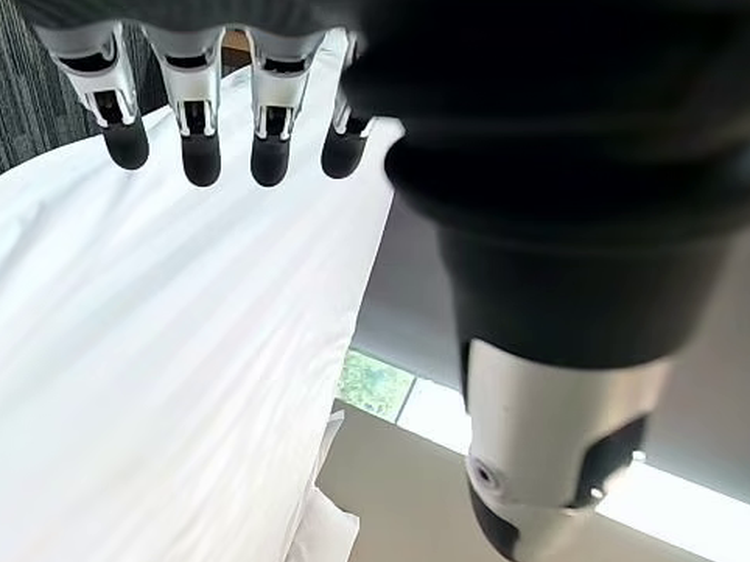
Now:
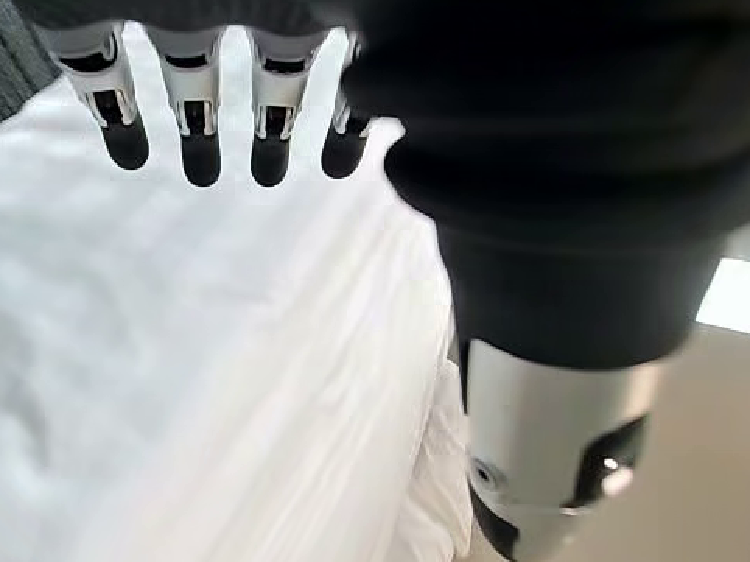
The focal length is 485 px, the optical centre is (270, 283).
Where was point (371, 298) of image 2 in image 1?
[234, 451]
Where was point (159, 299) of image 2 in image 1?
[46, 456]
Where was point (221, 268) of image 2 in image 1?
[106, 432]
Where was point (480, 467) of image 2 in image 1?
on the gripper
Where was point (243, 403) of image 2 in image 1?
[99, 556]
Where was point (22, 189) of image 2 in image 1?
out of view
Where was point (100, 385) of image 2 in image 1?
out of view
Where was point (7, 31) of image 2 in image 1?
out of view
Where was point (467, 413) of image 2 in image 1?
on the gripper
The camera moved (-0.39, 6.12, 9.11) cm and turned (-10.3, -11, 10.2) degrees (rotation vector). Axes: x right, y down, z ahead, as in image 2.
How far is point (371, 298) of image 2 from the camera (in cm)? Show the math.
Same point in image 1: (234, 451)
Lens distortion: small
Corrected for the turn = (234, 451) rotated by (10.3, 11, -10.2) degrees = (349, 355)
Shift in y = 355 − 298 = 57 px
Pixels from centre = 355 − 283 = 72 px
Depth = (focal length × move down − pixels from centre × move ahead) ÷ shift = (485 × 6.12 − 72 × 9.11) ÷ 57 = (2968.2 − 655.92) ÷ 57 = 2312.28 ÷ 57 = 40.6 cm
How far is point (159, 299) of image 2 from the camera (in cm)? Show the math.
Same point in image 1: (46, 456)
Lens distortion: small
Corrected for the turn = (46, 456) rotated by (10.3, 11, -10.2) degrees = (181, 381)
Shift in y = 381 − 299 = 82 px
Pixels from centre = 381 − 283 = 98 px
Depth = (focal length × move down − pixels from centre × move ahead) ÷ shift = (485 × 6.12 − 98 × 9.11) ÷ 82 = (2968.2 − 892.78) ÷ 82 = 2075.42 ÷ 82 = 25.3 cm
